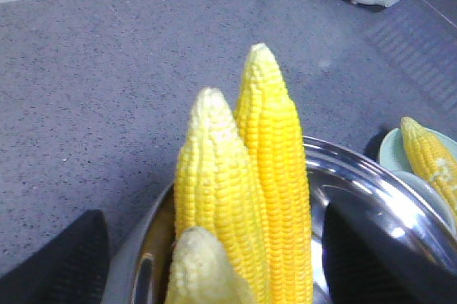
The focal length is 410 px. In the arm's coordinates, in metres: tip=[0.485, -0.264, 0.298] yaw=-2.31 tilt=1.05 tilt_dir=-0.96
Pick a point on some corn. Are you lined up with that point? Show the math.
Corn: pixel (267, 116)
Going straight down, the gripper lands at: (185, 265)
Offset right in the image ≈ 0.046 m
Offset up in the image ≈ 0.088 m
Image right, in the arm's axes = (cos(yaw), sin(yaw)) = (cos(-2.31), sin(-2.31)) = (-0.674, -0.739)
Image up, in the arm's axes = (-sin(yaw), cos(yaw)) = (0.739, -0.674)
Move = offset right × image right + offset up × image up = 0.046 × (-0.674, -0.739) + 0.088 × (0.739, -0.674) = (0.034, -0.093) m
Target = tip + move = (0.485, -0.264) + (0.034, -0.093) = (0.519, -0.357) m
Length of the move = √(0.034² + (-0.093)²) = 0.099 m
Lined up (within 0.02 m)? 0.099 ≥ 0.02, so no
